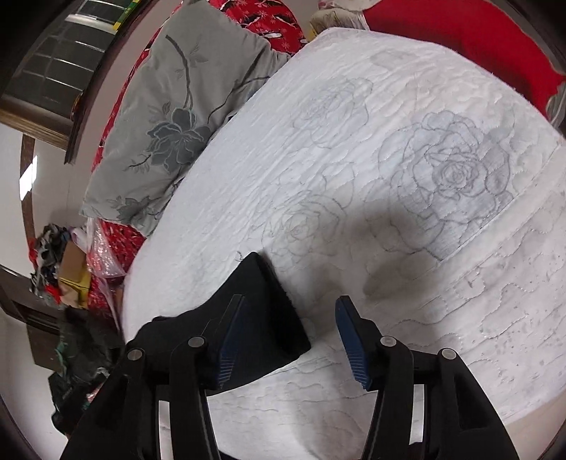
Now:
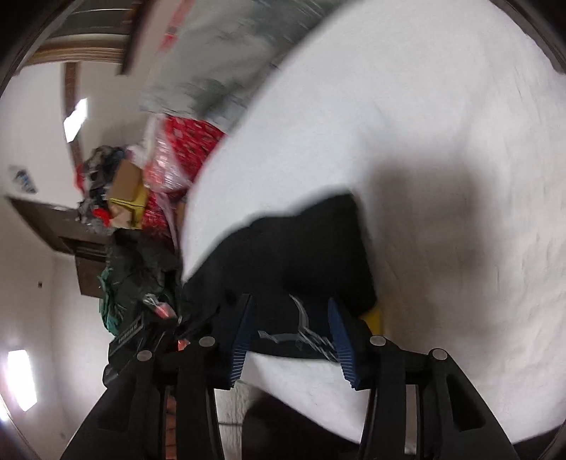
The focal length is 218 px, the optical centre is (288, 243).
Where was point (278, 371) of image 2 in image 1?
hidden
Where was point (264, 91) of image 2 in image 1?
[167, 208]
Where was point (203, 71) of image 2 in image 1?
[123, 192]
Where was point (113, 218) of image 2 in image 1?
[62, 295]
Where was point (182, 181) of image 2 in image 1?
[118, 270]
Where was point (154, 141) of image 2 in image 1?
[93, 232]
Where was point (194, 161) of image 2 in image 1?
[127, 254]
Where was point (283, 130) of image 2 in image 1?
[169, 256]
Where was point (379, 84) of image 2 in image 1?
[206, 234]
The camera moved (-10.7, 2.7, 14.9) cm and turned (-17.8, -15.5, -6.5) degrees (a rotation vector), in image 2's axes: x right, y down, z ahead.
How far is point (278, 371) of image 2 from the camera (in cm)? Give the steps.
Match in image 1: hidden, so can't triangulate
Estimated depth ≈ 20.9 cm
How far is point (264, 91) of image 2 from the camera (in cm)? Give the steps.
Match in image 1: (167, 208)
Lens distortion: too large to triangulate
Estimated depth ≈ 35.6 cm
